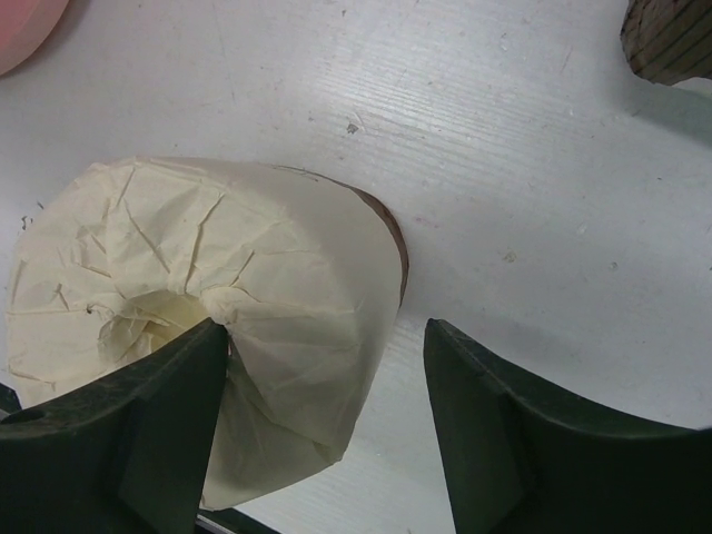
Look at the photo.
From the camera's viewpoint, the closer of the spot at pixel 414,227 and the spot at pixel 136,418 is the spot at pixel 136,418.
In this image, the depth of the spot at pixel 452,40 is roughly 215 mm.
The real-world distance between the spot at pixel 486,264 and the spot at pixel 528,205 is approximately 32 mm.
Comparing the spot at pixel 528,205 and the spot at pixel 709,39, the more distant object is the spot at pixel 528,205.
